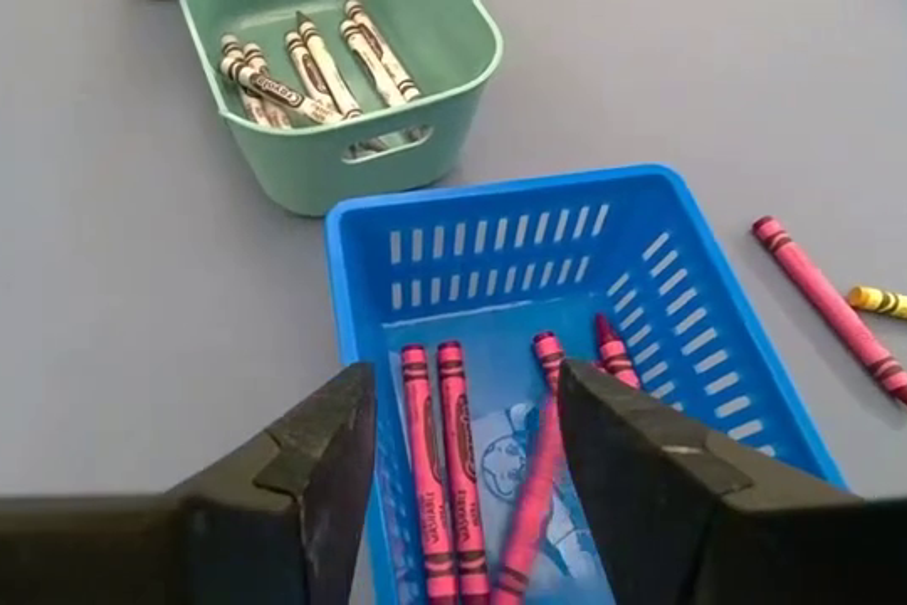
(1) If the hand keeps moving straight where it points, how far until the fingertips are level with the yellow crayon located at (879, 301)?
A. 219 millimetres B. 102 millimetres
Solution: B
(2) Which direction along each gripper axis, and how far, to get the fingertips on the blue tray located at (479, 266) in mm?
Solution: right by 12 millimetres / up by 0 millimetres / forward by 86 millimetres
(3) Looking at the image, is the yellow crayon located at (879, 301) situated on the gripper's left or right?
A. left B. right
Solution: B
(4) Do you know how far the fingertips are from the pink crayon located at (886, 370)?
A. 185 millimetres B. 112 millimetres
Solution: A
